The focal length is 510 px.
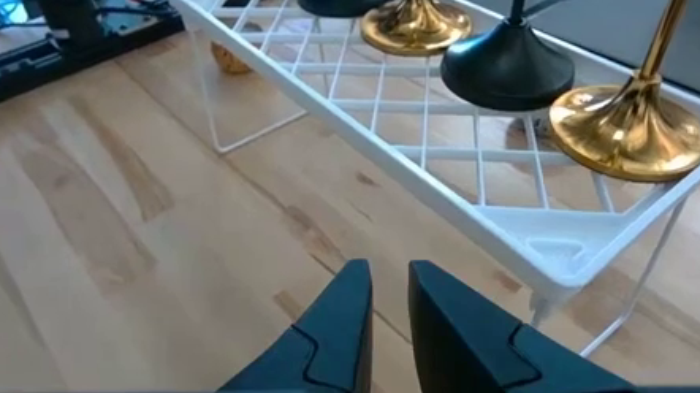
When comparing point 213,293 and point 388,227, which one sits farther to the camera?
point 388,227

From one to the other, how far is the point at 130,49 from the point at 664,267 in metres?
0.597

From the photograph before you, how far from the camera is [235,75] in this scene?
1.872ft

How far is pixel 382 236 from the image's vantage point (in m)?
0.391

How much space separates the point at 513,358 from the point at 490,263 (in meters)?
0.312

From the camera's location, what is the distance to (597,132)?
0.223 m

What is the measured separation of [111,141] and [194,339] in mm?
250

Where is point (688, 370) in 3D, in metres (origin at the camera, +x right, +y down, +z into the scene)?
(0.201, 0.103, 0.304)

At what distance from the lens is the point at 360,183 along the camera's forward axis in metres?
0.434

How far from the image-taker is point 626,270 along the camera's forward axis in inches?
14.09

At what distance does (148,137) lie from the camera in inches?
19.54

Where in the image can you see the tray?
(480, 173)

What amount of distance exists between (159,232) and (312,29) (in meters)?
0.198

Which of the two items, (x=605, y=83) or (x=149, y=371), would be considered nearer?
(x=605, y=83)

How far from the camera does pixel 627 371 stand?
1.000 feet

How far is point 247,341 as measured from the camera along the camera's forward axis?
1.092 ft

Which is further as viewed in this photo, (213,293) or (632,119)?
(213,293)

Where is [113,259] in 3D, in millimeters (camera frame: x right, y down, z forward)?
(-178, 47, 389)
